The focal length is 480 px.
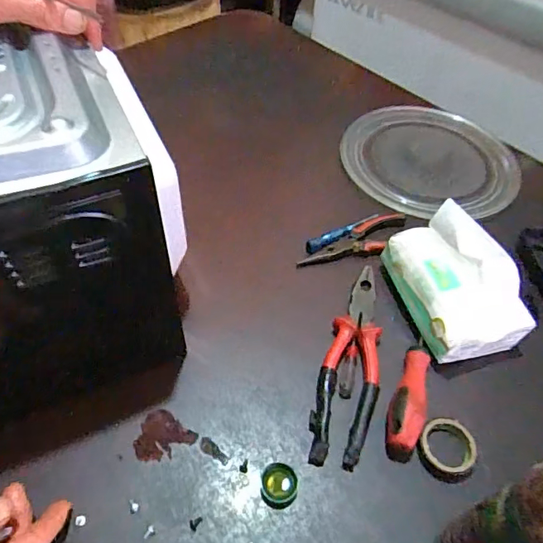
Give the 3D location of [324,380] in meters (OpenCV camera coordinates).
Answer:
(0.050, 0.103, 0.452)

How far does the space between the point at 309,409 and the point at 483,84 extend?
3.692 ft

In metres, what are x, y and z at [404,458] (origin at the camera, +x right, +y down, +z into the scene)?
(0.119, 0.168, 0.427)

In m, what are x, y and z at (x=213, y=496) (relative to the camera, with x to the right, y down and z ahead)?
(-0.048, 0.189, 0.399)

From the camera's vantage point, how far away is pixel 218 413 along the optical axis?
1.476 feet

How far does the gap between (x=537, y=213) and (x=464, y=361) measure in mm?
258

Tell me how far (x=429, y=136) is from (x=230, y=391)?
51.6 cm

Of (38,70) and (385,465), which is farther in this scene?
(385,465)

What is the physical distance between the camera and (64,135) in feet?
0.932

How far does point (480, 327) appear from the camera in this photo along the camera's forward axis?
1.532 ft

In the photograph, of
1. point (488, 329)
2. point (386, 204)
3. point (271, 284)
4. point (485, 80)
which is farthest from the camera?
point (485, 80)

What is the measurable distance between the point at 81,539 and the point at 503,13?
1.306m

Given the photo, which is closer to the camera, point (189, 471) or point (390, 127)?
point (189, 471)

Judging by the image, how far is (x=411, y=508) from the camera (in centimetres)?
40.2

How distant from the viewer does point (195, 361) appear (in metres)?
0.482

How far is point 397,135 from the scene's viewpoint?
2.405 ft

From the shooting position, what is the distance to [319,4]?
1.319 metres

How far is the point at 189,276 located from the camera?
0.538m

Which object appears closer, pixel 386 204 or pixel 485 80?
pixel 386 204

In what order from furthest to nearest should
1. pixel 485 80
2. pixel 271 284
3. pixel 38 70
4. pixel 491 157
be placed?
pixel 485 80 > pixel 491 157 > pixel 271 284 > pixel 38 70

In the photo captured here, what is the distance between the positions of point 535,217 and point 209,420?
487 mm

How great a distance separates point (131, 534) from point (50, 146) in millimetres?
297

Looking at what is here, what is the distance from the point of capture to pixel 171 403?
1.471 feet
